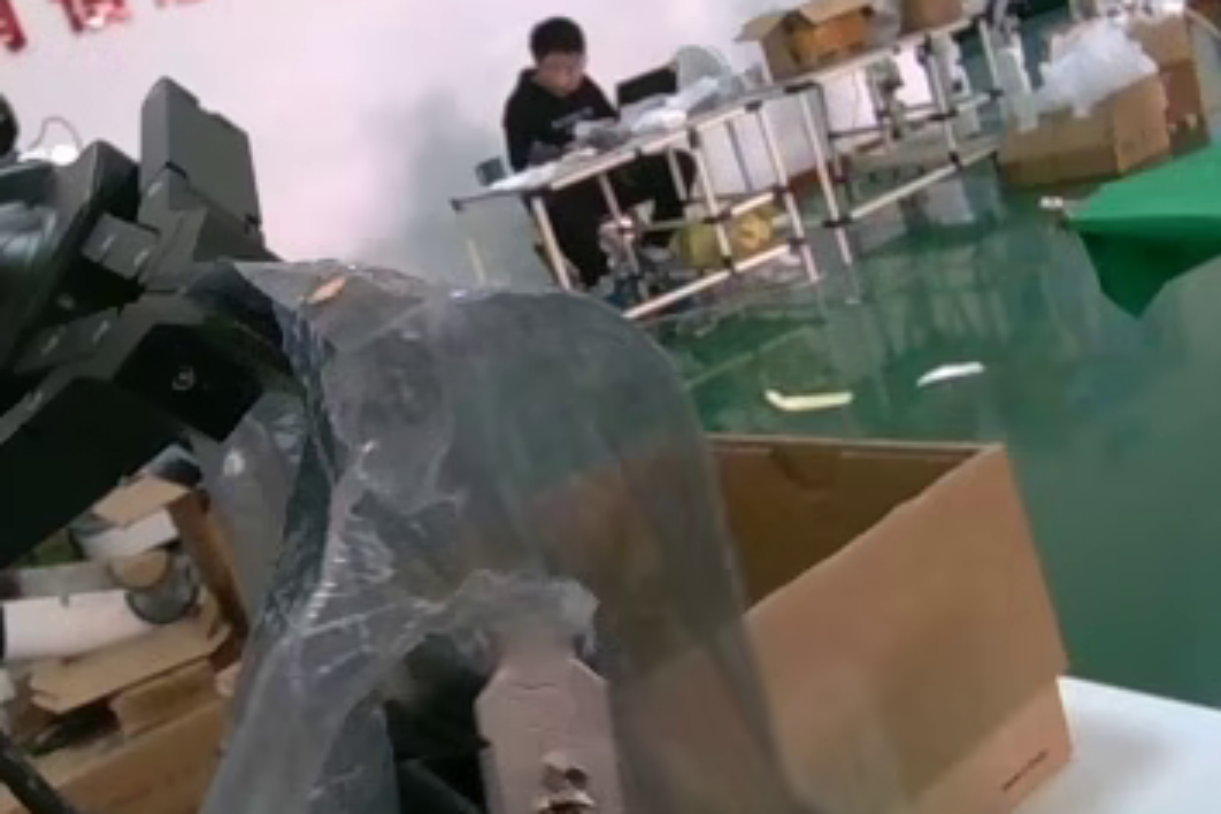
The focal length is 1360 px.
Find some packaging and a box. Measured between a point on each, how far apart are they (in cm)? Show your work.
Packaging: pixel (805, 36), depth ≈ 471.7 cm
Box: pixel (912, 657), depth ≈ 57.0 cm
Offset across the image ≈ 188.1 cm
Depth offset = 471.7 − 57.0 = 414.7 cm
Straight-line distance = √(offset across the image² + depth offset²) = √(188.1² + 414.7²) = 455.4 cm
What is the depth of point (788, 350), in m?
4.130
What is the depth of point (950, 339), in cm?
366.2
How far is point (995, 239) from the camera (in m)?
4.409
